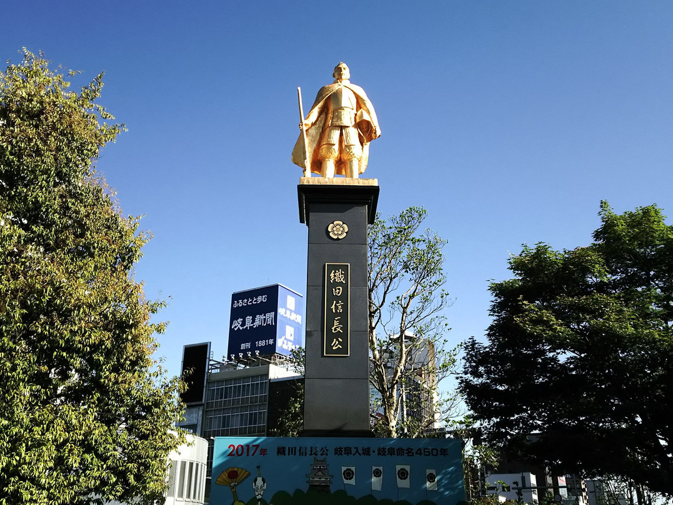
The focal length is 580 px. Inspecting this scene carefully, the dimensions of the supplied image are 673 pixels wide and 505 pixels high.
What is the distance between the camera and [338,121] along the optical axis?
427 inches

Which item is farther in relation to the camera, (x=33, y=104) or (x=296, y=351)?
(x=296, y=351)

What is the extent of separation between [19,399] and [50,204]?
3081 millimetres

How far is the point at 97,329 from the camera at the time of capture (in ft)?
28.5

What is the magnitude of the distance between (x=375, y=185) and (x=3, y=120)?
6.35 metres

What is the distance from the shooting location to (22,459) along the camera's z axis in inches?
291

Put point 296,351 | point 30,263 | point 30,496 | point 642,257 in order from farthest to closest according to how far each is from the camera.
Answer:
point 296,351 > point 642,257 > point 30,263 > point 30,496

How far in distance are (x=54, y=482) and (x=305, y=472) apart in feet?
10.8

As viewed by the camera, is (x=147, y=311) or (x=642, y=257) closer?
(x=147, y=311)

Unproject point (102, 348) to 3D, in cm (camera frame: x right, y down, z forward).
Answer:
(-354, 145, 883)

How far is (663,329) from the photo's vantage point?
40.1 ft

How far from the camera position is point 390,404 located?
44.6 ft

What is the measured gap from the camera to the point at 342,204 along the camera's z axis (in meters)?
10.2

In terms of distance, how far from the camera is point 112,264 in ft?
32.9

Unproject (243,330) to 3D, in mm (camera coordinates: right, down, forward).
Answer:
(-6286, 5293, 39434)

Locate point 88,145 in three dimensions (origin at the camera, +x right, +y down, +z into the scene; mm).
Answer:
(-4253, -1838, 10013)

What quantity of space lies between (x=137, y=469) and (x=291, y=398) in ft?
27.4

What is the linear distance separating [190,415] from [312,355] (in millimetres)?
36182

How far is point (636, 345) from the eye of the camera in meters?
11.6

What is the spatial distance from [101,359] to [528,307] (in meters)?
9.17

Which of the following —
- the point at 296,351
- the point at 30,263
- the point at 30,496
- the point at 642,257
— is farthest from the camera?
the point at 296,351

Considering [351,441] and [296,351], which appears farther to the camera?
[296,351]

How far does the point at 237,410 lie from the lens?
40.7 meters
